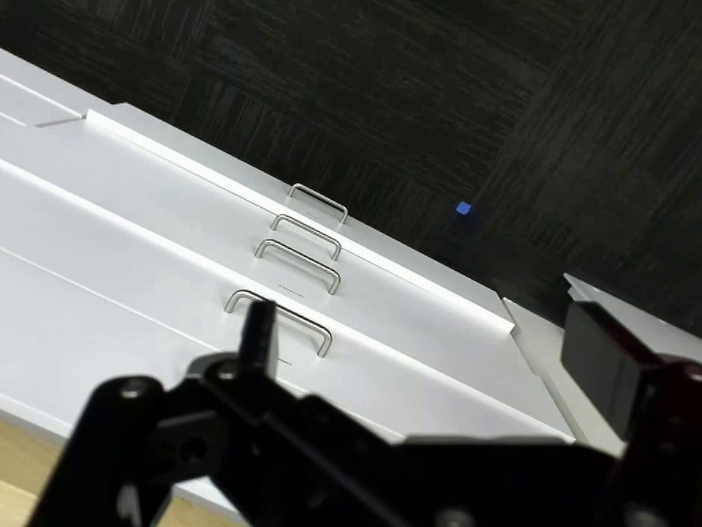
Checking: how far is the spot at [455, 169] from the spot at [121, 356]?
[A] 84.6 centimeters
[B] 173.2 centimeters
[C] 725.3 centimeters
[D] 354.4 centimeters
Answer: [A] 84.6 centimeters
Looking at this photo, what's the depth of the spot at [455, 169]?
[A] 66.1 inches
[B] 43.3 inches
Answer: [B] 43.3 inches
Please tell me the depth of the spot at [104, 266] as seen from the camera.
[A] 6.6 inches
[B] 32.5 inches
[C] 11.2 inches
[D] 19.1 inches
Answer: [D] 19.1 inches
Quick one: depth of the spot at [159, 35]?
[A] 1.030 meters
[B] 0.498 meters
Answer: [A] 1.030 meters
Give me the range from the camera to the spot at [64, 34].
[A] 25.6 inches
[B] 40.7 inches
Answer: [B] 40.7 inches
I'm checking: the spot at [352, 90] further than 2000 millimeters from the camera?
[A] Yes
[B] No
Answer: [B] No
